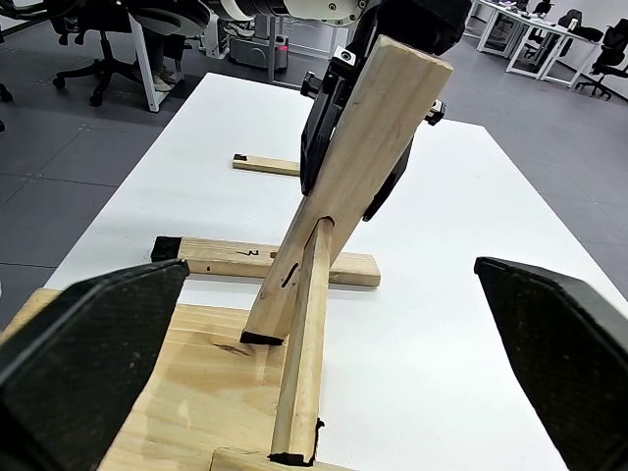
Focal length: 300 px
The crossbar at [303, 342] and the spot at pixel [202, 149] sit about 18in from each other.
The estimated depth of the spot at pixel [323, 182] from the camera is 7in.
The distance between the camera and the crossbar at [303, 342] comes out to 5in.
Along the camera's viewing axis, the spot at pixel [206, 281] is 12in out.
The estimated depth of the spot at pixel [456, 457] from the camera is 10in.
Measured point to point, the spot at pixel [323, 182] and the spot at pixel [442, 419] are 9in apart.
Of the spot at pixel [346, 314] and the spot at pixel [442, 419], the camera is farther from the spot at pixel [346, 314].
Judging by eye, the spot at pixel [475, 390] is 11in from the camera.
